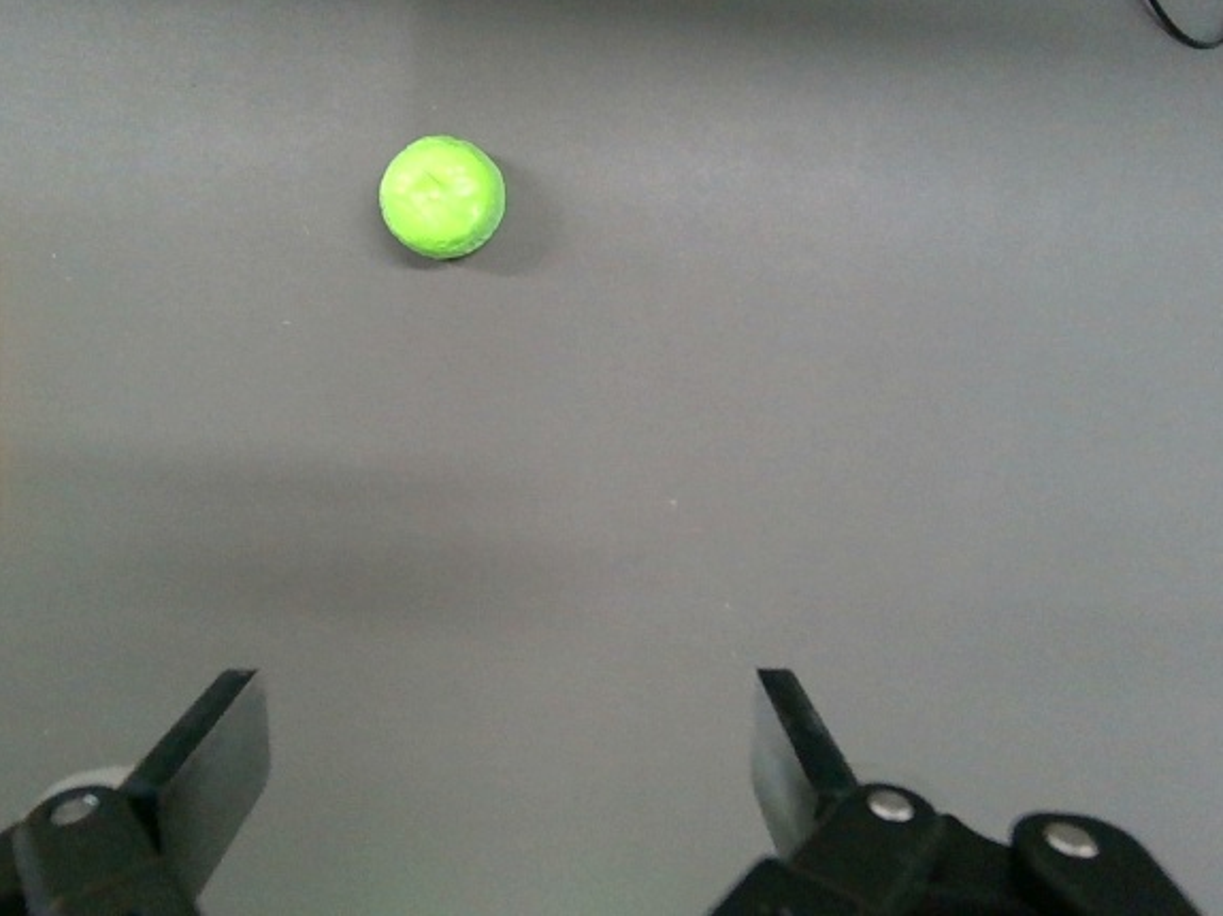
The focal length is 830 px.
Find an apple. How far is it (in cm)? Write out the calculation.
Position in the image: (442, 199)
Edge pixels: (398, 153), (487, 242)
Apparent span = √((487 − 398)² + (242 − 153)²) = 126 px
True span ≈ 7.3 cm
Depth = focal length × true span ÷ apparent span = 830 × 7.3 ÷ 126 = 48.1 cm
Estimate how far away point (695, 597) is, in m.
0.586
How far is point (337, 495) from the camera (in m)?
0.578
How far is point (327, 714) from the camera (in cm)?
61.0
